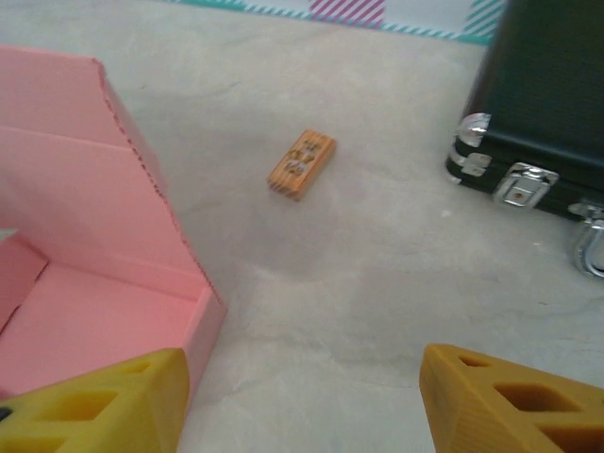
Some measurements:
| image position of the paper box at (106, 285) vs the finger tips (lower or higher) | higher |
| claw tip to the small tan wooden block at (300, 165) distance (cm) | 21.7 |
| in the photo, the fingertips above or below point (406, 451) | above |
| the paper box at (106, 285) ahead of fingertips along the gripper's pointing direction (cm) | 15.3 |
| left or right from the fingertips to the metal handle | right |
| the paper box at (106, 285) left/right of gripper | left |
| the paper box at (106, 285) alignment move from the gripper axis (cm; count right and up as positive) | (-14.1, -8.3) |
